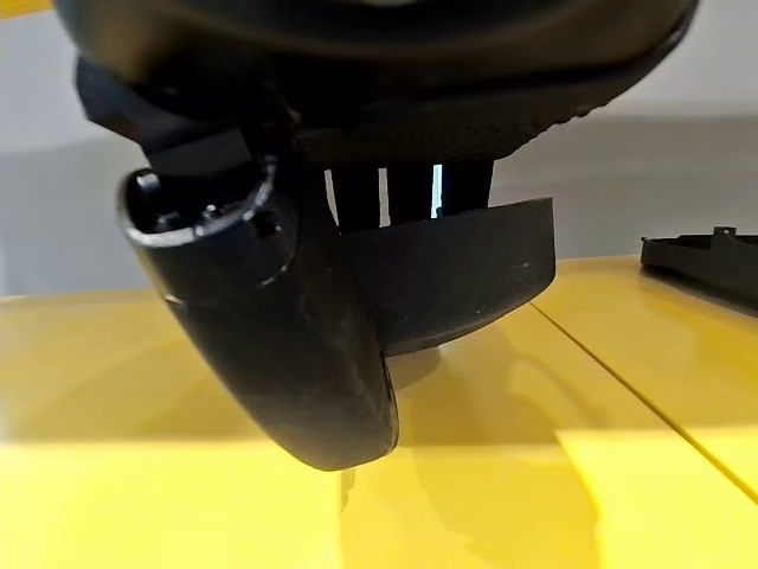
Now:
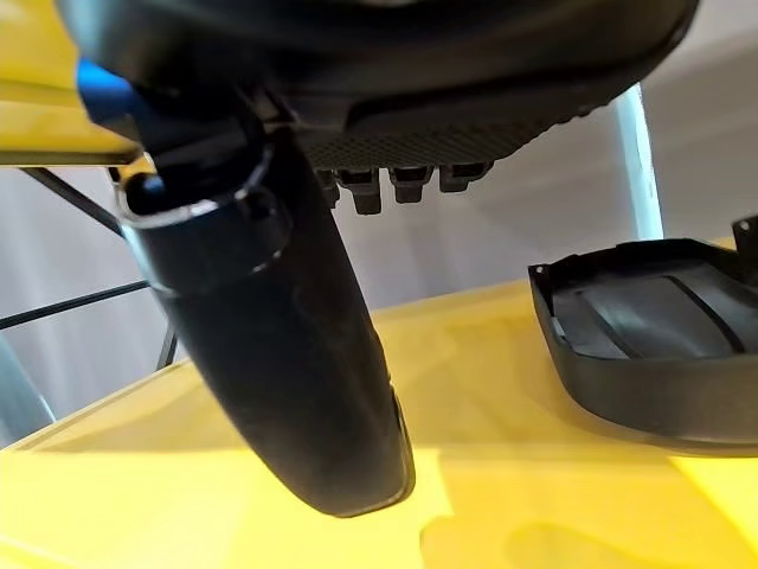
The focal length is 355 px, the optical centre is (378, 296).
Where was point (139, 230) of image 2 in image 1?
on the gripper
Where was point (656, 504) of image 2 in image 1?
[149, 500]
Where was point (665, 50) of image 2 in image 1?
on the gripper
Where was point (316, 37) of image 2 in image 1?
on the gripper
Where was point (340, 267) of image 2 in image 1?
on the gripper
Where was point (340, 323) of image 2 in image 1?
on the gripper
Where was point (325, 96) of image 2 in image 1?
on the gripper
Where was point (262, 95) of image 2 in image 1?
on the gripper
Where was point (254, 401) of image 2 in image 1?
on the gripper
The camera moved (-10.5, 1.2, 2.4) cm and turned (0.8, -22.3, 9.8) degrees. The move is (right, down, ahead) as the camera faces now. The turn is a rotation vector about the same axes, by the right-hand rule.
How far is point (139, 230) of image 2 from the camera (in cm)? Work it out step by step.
In image 1: it moves with the camera, so can't triangulate
Depth ≈ 5.4 cm
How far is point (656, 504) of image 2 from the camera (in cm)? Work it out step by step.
In image 1: (149, 500)
Lens distortion: small
Without the rotation = (149, 500) rotated by (-0.8, 22.3, -9.8) degrees = (342, 500)
Disparity in x = 342 - 656 = -314 px
Pixels from centre = 342 - 378 = -36 px
Depth = (focal length * move right - pixels from centre * move ahead) / disparity = (355 * (-10.5) - (-36) * 2.4) / (-314) = (-3727.5 - (-86.4)) / (-314) = -3641.1 / (-314) = 11.6 cm
